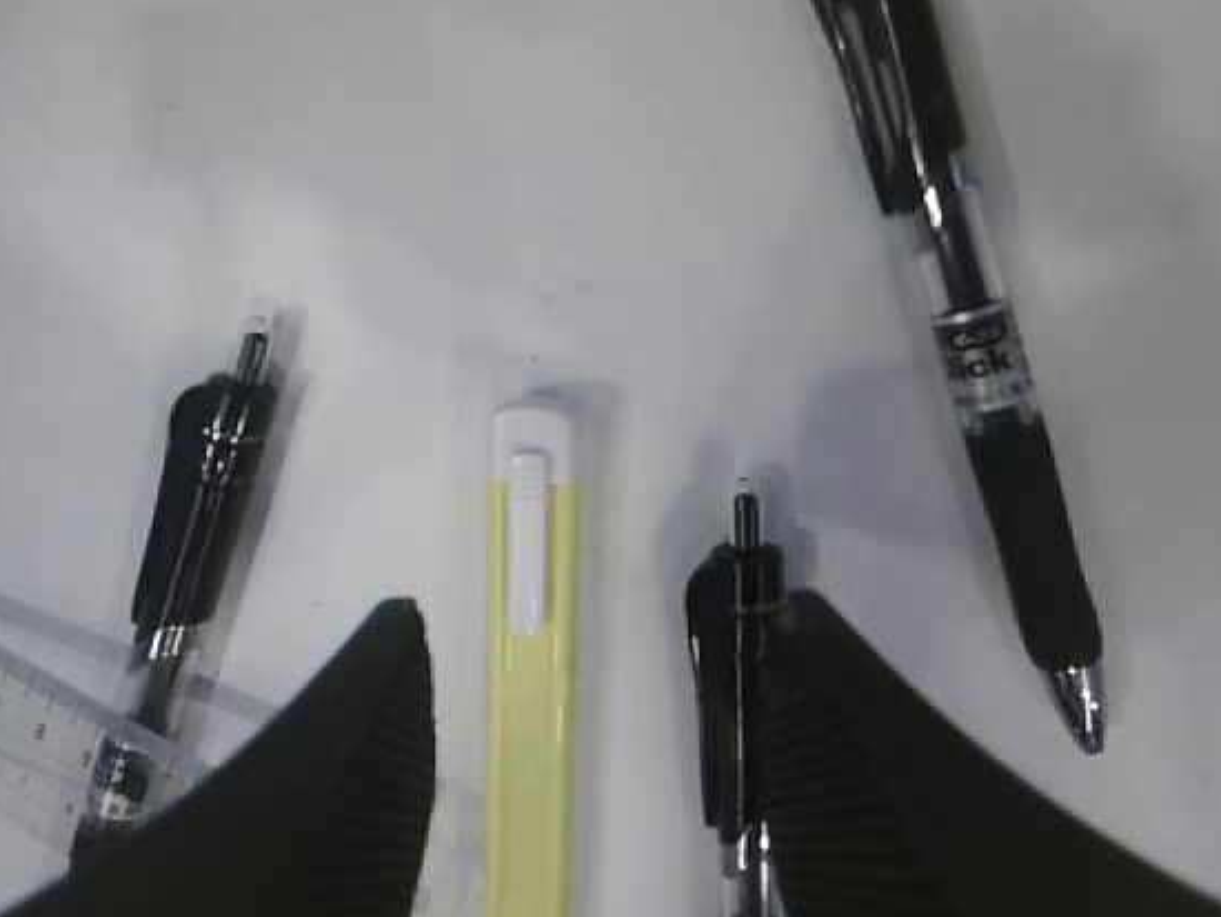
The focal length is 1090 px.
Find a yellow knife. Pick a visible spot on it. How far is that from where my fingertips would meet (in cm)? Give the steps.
Where the fingertips would meet: pixel (587, 626), depth ~ 12.1 cm
Yellow knife: pixel (536, 729), depth ~ 18.1 cm
Forward = object depth - fingertip depth = 18.1 - 12.1 = 6.0 cm
Right of the fingertips ~ -0.9 cm
Down from the fingertips ~ 2.9 cm
Total distance = sqrt(forward**2 + right**2 + down**2) = sqrt(6.0**2 + (-0.9)**2 + 2.9**2) = 6.7 cm
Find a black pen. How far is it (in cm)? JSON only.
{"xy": [738, 753], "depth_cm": 17.8}
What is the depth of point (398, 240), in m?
0.181
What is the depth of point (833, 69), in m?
0.167
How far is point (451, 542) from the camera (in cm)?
18.8
